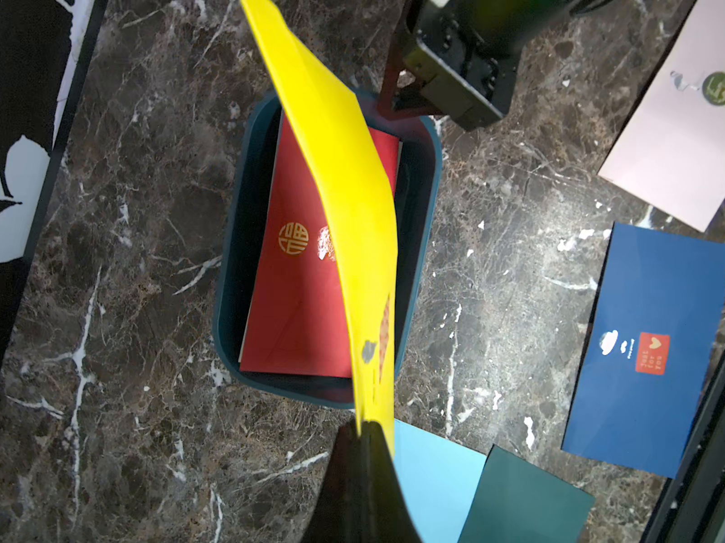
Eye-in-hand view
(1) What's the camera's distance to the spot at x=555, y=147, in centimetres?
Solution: 30.2 centimetres.
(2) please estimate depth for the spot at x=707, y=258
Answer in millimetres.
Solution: 303 millimetres.
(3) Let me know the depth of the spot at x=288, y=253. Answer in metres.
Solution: 0.258 metres.
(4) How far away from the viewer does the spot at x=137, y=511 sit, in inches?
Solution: 13.6 inches.
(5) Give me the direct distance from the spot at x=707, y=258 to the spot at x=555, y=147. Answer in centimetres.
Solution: 17.6 centimetres.
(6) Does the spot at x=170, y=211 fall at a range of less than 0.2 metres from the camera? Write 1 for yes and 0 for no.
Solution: 0
